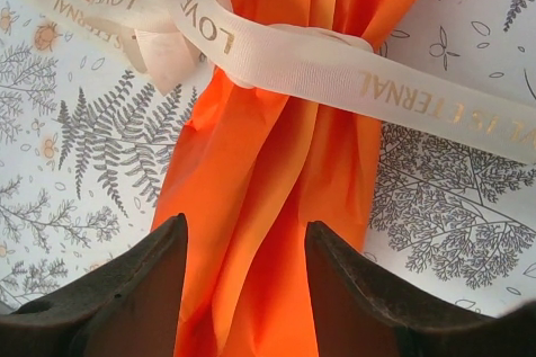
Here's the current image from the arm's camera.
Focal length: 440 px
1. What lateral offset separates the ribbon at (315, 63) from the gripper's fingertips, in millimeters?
Right 27 mm
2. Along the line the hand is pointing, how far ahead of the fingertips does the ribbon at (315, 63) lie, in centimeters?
Around 6.0 cm
